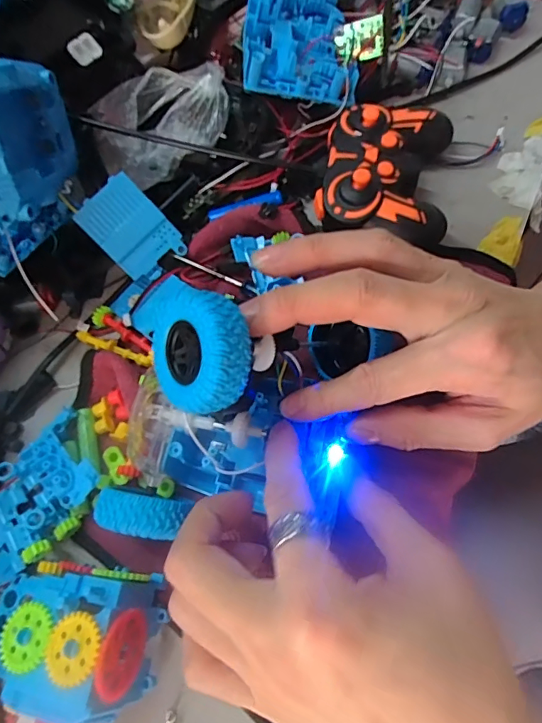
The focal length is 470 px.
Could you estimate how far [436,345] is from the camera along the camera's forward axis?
0.632ft

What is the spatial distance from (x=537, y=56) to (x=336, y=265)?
278 mm

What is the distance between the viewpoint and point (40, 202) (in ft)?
0.878

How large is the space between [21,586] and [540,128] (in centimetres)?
41.2

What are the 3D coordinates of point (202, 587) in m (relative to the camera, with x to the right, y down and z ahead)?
(-0.026, 0.085, 0.176)

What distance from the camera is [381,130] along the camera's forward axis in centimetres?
28.9

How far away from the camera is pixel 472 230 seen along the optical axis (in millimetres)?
295

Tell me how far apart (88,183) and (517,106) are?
0.293m

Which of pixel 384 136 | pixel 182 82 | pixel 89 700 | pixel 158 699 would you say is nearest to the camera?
pixel 89 700

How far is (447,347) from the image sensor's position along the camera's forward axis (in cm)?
18.9

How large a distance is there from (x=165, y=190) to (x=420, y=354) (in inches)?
8.49

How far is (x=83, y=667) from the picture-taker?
19.3cm

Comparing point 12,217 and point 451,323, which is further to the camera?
point 12,217

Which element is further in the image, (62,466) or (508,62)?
(508,62)

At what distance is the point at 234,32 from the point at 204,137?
117mm

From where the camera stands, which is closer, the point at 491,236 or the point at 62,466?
the point at 62,466

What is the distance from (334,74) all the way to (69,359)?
251 mm

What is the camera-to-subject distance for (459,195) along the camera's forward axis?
30.4 centimetres

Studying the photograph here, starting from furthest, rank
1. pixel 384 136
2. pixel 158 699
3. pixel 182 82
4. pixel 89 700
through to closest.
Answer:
pixel 182 82 → pixel 384 136 → pixel 158 699 → pixel 89 700

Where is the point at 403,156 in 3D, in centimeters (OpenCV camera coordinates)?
(8.1, -12.5, 28.6)

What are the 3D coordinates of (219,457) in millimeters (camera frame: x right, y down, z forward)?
(-27, 51, 248)

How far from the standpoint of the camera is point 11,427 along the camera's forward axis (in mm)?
286

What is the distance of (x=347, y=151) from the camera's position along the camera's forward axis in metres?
0.289
